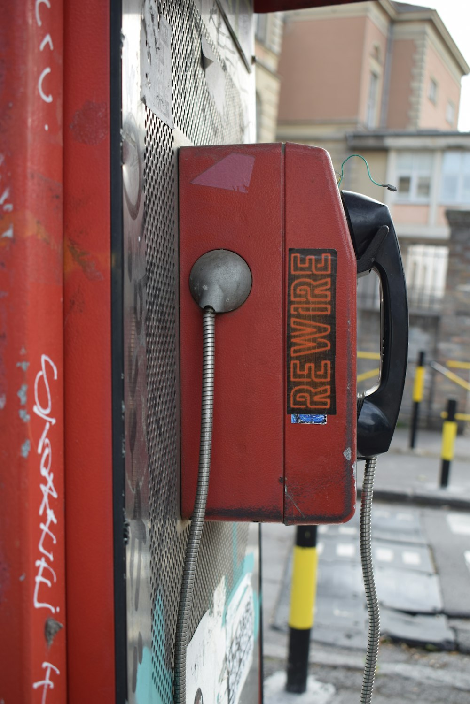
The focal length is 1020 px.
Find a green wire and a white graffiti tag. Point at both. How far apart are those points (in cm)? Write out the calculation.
Green wire: at (368, 172), depth ≈ 87.7 cm
White graffiti tag: at (45, 483), depth ≈ 71.6 cm
Gap across the image ≈ 35.0 cm
Depth gap = 87.7 − 71.6 = 16.1 cm
Distance = √(gap across the image² + depth gap²) = √(35.0² + 16.1²) = 38.5 cm
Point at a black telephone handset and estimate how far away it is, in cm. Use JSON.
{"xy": [392, 317], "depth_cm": 91.8}
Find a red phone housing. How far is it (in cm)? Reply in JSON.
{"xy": [272, 335], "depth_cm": 82.8}
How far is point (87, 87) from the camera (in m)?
0.72
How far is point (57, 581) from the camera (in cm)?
73.2
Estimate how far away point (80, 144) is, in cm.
72.4
